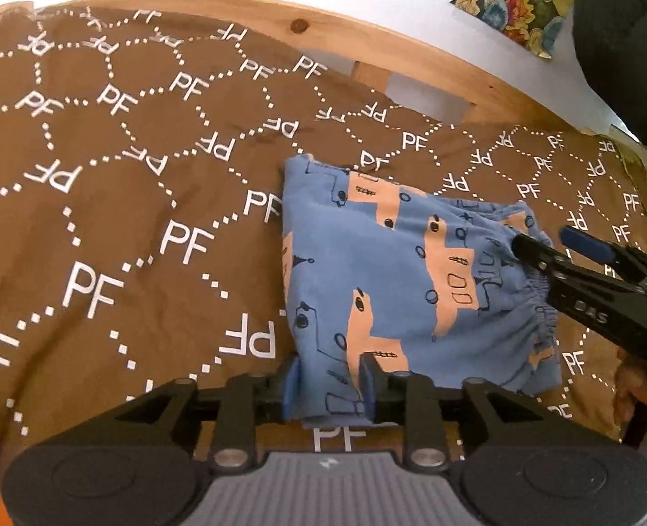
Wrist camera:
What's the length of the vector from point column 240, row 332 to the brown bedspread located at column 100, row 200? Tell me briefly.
Roughly 11.9 centimetres.
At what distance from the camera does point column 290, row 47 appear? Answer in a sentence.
Point column 290, row 47 sits about 33.6 centimetres away.
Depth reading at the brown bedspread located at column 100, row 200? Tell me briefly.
Estimated at 16.8 centimetres.
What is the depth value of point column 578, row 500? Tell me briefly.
Roughly 3.4 centimetres from the viewpoint.
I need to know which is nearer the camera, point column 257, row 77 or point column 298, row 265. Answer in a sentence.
That would be point column 298, row 265.
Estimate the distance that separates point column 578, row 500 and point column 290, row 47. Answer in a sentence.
I get 42.9 centimetres.
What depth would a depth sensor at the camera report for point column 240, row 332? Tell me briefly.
Somewhere near 19.3 centimetres.
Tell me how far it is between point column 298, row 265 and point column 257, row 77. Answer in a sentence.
It comes to 22.6 centimetres.
